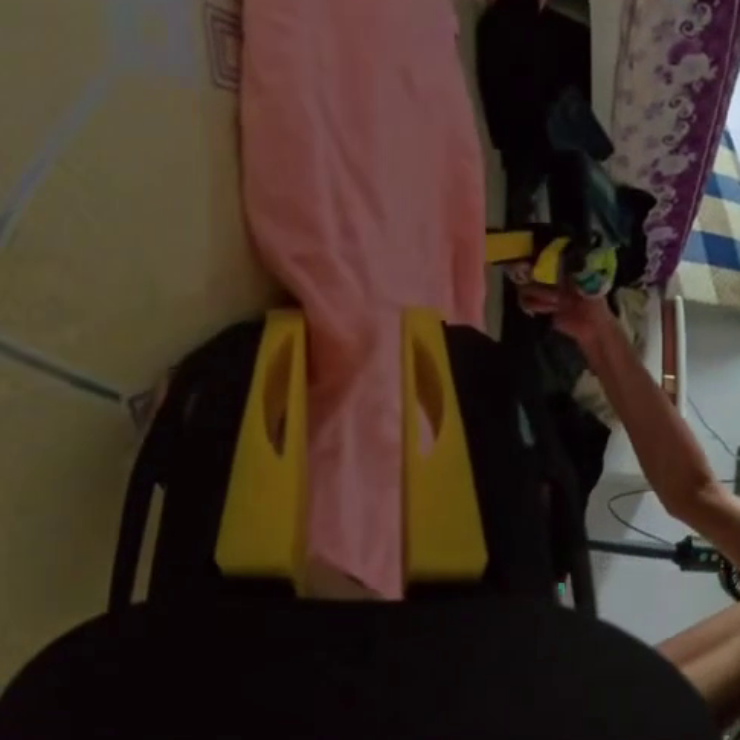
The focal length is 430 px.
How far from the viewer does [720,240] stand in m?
1.625

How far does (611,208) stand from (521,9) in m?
0.508

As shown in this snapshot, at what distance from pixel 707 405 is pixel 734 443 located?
0.731 feet

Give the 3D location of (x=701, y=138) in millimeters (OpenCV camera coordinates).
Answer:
(972, -634, 906)

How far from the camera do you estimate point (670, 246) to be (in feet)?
4.630

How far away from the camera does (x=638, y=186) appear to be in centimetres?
115.7

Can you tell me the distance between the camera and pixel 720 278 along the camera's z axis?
62.69 inches

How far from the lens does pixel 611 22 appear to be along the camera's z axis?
26.42 inches

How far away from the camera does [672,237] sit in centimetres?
135.8

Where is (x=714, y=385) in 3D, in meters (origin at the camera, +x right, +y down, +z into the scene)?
(1.568, 0.119, 1.606)

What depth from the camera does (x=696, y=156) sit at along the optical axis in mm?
975

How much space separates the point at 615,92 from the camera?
2.794 ft

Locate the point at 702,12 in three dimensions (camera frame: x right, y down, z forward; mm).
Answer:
(759, -760, 560)

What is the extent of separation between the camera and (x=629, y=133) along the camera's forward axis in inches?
38.12

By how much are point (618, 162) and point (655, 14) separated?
508mm
